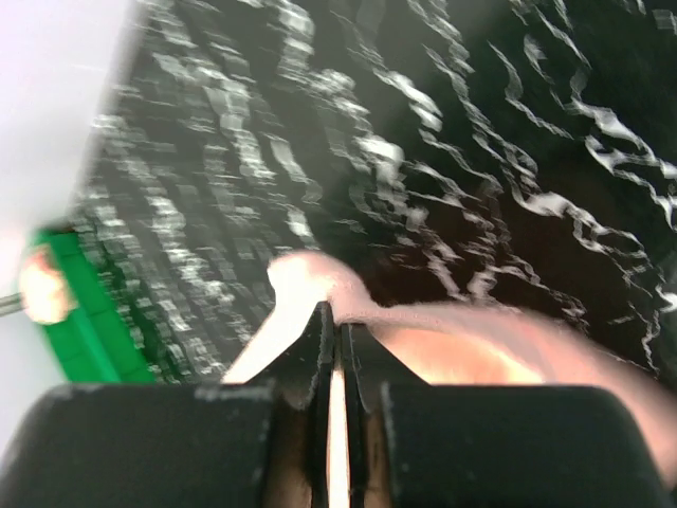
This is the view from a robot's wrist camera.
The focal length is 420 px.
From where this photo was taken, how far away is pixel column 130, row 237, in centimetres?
65.8
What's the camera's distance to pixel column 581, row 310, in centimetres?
29.7
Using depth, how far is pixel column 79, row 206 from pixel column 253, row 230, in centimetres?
45.5
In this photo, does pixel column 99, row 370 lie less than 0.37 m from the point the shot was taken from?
No.
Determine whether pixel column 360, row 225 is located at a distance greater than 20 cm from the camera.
Yes.
